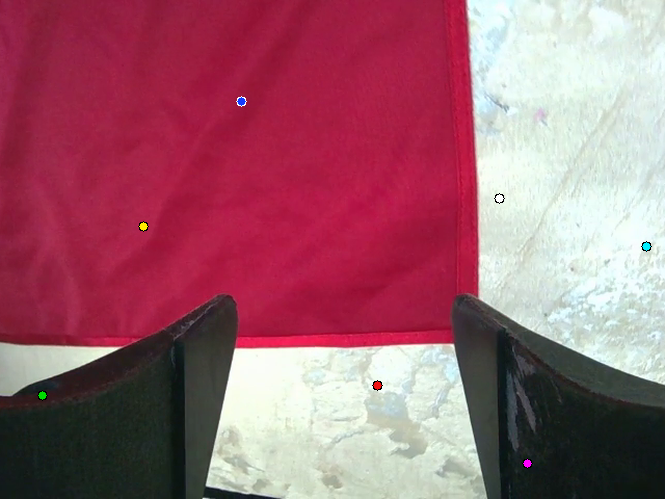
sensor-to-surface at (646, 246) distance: 18.4 cm
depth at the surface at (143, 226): 26.3 cm
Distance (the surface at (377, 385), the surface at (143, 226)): 16.1 cm
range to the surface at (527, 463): 8.7 cm
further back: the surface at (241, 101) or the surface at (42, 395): The surface at (241, 101)
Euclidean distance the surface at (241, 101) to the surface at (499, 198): 12.9 cm
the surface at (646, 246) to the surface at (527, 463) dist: 14.1 cm
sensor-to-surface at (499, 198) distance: 19.6 cm
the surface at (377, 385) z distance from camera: 25.1 cm
